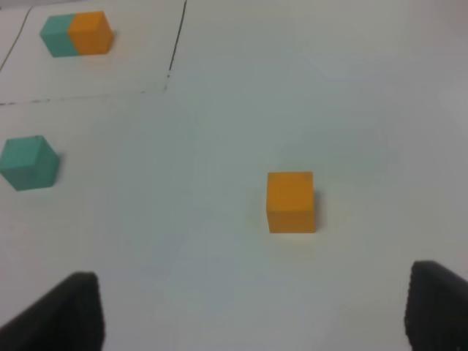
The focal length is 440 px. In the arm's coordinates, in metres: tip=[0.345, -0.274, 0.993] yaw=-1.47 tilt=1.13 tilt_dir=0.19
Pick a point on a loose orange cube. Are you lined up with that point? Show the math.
Loose orange cube: at (292, 202)
Going straight down, the gripper lands: below the image
Gap right in the image: about 0.020 m
Gap up in the image: about 0.176 m
Image right, in the arm's axes = (cos(yaw), sin(yaw)) = (cos(-1.47), sin(-1.47)) = (0.101, -0.995)
Image up, in the arm's axes = (-sin(yaw), cos(yaw)) = (0.995, 0.101)
Move = gap right * image right + gap up * image up = 0.020 * (0.101, -0.995) + 0.176 * (0.995, 0.101) = (0.177, -0.002) m
Goal = tip + move = (0.345, -0.274) + (0.177, -0.002) = (0.522, -0.276) m
Distance to move = sqrt(0.177^2 + (-0.002)^2) = 0.177 m
Lined up (within 0.02 m)? 0.177 >= 0.02, so no
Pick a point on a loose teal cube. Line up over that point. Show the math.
Loose teal cube: at (28, 163)
Going straight down, the gripper lands: below the image
Gap right in the image: about -0.233 m
Gap up in the image: about 0.252 m
Image right, in the arm's axes = (cos(yaw), sin(yaw)) = (cos(-1.47), sin(-1.47)) = (0.101, -0.995)
Image up, in the arm's axes = (-sin(yaw), cos(yaw)) = (0.995, 0.101)
Move = gap right * image right + gap up * image up = -0.233 * (0.101, -0.995) + 0.252 * (0.995, 0.101) = (0.227, 0.257) m
Goal = tip + move = (0.345, -0.274) + (0.227, 0.257) = (0.572, -0.017) m
Distance to move = sqrt(0.227^2 + 0.257^2) = 0.343 m
Lined up to begin with (within 0.02 m)? 0.343 >= 0.02, so no
